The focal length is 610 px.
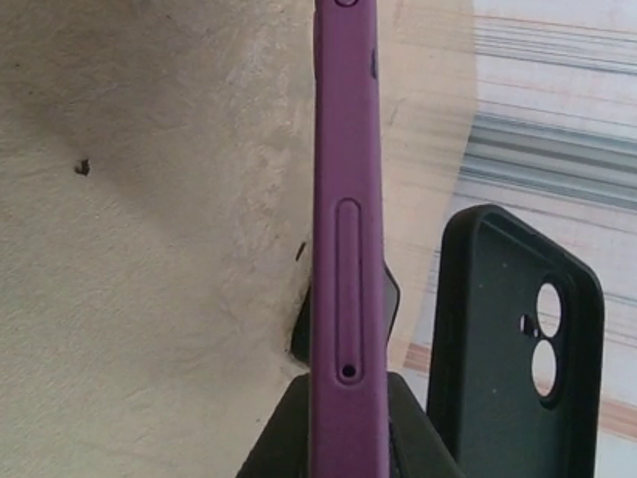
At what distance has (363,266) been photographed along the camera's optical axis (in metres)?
0.069

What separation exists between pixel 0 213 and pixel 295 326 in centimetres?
17.9

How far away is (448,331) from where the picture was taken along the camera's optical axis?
0.469 ft

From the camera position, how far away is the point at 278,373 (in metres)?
0.273

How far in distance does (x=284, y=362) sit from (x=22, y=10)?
7.91 inches

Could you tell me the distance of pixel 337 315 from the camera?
0.068m

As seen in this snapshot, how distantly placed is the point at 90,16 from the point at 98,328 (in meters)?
0.073

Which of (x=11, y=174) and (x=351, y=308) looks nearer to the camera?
(x=351, y=308)

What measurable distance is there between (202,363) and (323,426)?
145mm

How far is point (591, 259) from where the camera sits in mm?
643

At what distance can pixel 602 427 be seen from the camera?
59.5 centimetres

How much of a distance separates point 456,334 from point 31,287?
0.305ft

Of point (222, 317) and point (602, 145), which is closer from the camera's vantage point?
point (222, 317)

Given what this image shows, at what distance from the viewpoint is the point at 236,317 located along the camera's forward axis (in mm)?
219

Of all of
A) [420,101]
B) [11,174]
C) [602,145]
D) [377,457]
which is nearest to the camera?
[377,457]

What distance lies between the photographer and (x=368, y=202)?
0.071m

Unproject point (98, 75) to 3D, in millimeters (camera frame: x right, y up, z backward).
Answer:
(-46, 35, -126)

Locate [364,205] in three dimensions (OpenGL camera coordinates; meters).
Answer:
(0.006, 0.004, -0.071)

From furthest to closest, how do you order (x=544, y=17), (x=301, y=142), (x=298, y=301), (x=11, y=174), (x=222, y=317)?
(x=544, y=17) > (x=298, y=301) > (x=301, y=142) > (x=222, y=317) > (x=11, y=174)

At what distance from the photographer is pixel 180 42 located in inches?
5.85

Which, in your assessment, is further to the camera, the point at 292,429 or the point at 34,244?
the point at 34,244

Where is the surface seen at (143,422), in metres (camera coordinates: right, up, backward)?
(-0.050, -0.052, -0.178)
